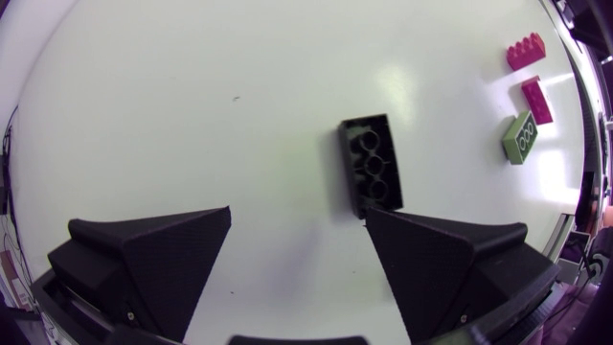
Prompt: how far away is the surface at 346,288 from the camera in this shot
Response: The surface at 346,288 has a depth from the camera of 147 millimeters.

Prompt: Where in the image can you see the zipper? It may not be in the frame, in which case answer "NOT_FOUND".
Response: NOT_FOUND

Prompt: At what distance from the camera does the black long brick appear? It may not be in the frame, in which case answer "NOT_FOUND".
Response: From the lens, the black long brick is about 132 millimeters away.

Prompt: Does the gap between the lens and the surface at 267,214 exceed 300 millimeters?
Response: no

